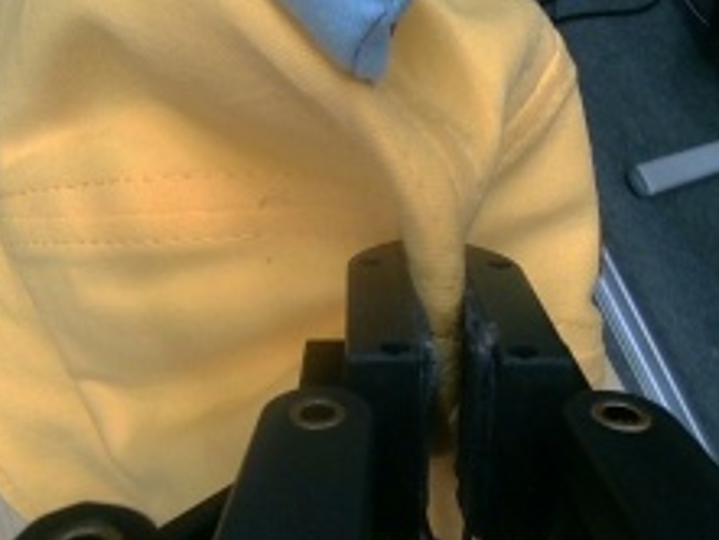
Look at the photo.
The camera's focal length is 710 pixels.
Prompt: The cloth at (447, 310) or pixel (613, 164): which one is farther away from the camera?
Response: pixel (613, 164)

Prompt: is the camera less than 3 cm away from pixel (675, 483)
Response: no

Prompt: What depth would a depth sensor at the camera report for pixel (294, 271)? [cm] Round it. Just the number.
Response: 13

